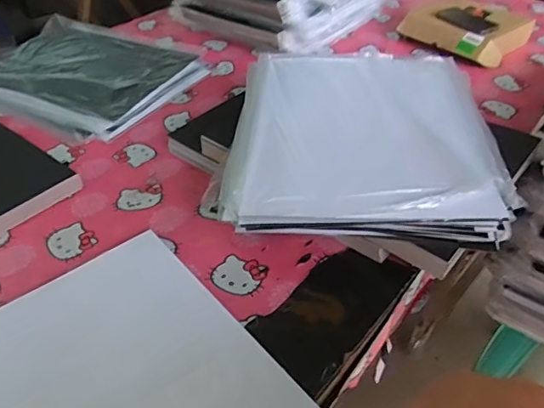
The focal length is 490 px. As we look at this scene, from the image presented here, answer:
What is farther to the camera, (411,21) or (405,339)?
(405,339)

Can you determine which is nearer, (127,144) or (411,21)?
(127,144)

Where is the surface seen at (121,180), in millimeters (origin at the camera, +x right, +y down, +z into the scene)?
(-301, -47, 974)

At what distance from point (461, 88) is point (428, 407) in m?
0.685

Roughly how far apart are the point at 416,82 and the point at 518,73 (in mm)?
591

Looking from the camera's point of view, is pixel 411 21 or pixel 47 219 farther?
pixel 411 21

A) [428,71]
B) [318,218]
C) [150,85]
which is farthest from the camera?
[150,85]

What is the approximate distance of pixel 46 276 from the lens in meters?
0.794

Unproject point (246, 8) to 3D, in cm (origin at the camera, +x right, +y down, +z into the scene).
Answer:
(-7.2, -53.9, 134.3)

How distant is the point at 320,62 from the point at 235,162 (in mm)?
411

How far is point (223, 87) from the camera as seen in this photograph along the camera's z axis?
51.42 inches

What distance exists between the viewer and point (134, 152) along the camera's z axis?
1.053m

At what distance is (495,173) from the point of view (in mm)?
734

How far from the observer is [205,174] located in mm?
992

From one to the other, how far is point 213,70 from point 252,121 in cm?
50.9

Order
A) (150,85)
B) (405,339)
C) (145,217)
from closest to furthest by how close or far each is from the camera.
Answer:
(145,217), (150,85), (405,339)

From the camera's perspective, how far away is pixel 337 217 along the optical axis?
2.392 ft

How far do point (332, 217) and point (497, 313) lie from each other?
0.568m

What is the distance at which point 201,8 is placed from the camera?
4.841 feet

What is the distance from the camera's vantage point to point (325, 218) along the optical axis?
73.0cm

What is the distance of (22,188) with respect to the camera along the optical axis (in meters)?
1.515

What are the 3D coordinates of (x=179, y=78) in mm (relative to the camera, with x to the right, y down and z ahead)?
(-245, -333, 1295)

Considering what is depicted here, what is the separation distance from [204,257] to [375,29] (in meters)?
1.074
